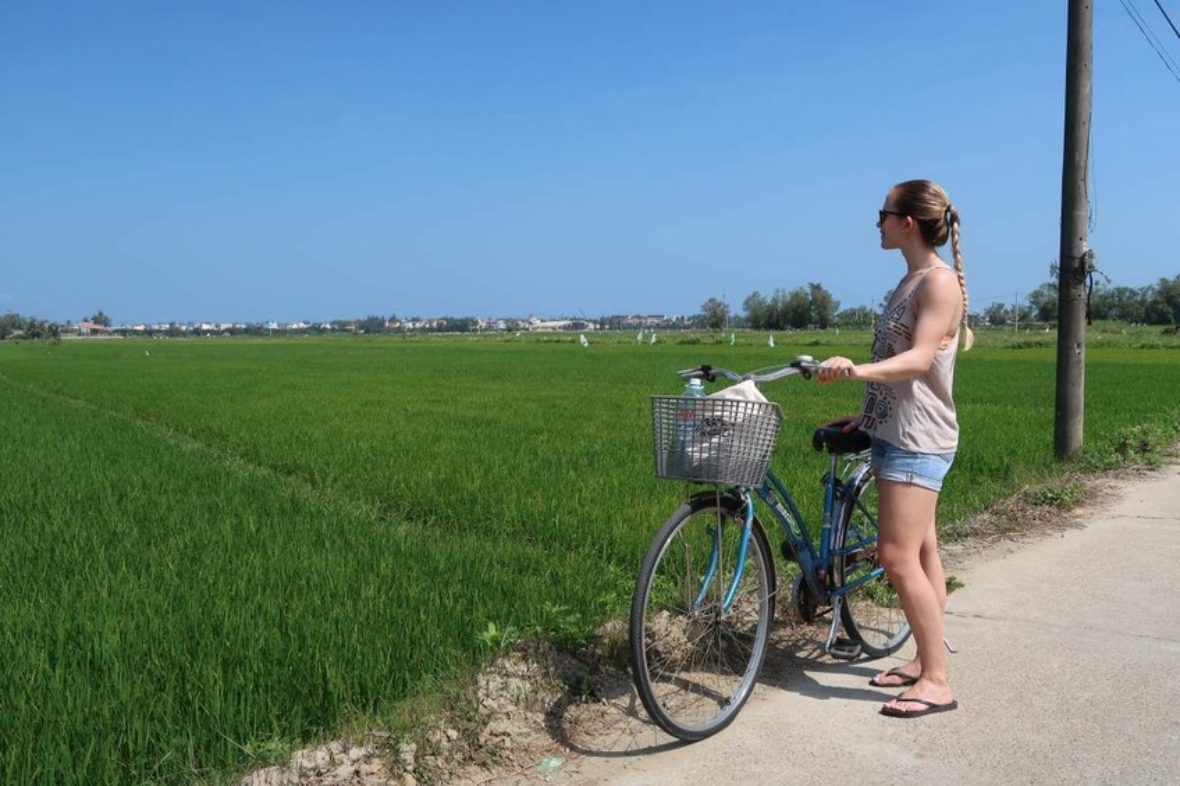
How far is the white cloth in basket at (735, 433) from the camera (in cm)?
302.1
